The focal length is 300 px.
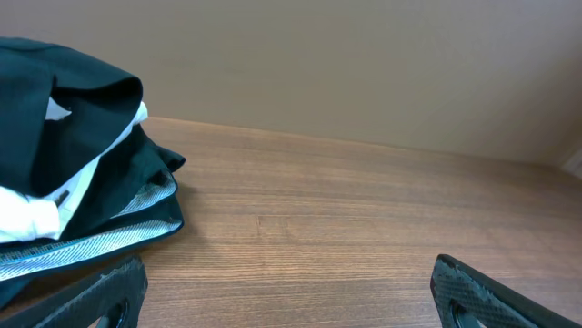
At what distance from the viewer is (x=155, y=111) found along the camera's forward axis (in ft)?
1.84

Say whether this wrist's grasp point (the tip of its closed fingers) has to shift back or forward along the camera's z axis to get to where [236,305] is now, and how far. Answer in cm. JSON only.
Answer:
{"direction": "forward", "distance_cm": 17.4}

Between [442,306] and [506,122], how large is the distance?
2.720ft

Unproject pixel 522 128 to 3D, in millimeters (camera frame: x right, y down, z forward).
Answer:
(600, -94, 759)

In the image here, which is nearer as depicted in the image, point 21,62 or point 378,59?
point 21,62

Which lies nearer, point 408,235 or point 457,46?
point 408,235

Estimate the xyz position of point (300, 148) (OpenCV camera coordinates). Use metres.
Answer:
(0.018, -0.032, 0.585)

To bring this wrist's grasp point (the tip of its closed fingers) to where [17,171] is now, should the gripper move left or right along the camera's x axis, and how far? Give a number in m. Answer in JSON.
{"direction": "left", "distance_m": 0.170}

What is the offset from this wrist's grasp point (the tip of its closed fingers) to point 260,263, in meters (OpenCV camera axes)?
(-0.032, 0.072, 0.222)

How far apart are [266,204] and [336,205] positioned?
4.26 inches

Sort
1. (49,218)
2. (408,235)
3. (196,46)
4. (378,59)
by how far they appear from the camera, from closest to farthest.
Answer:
(49,218)
(408,235)
(196,46)
(378,59)

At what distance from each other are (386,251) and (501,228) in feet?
0.85

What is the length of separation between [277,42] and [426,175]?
0.40 metres

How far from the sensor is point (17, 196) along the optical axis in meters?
0.19

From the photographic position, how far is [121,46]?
49.3cm

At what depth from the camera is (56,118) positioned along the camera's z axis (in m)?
0.23

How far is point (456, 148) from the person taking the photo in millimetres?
754

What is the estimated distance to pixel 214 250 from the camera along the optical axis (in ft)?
1.05

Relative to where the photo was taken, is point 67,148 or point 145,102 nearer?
point 67,148

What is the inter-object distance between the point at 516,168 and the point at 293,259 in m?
0.75

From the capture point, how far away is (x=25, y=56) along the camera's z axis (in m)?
0.24

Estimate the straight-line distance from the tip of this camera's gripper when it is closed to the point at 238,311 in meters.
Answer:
0.20

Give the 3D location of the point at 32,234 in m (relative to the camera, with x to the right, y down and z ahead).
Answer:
(-0.172, 0.046, 0.194)

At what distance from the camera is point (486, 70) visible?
2.125 ft

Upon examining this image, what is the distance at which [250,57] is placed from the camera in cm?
54.2

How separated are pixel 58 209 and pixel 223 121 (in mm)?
404

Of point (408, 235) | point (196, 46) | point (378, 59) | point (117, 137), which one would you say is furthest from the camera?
point (378, 59)
